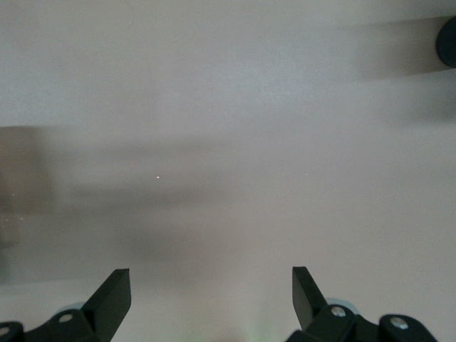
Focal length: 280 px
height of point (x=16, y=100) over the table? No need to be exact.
0 cm.

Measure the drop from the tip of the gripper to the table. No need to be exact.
42 cm.

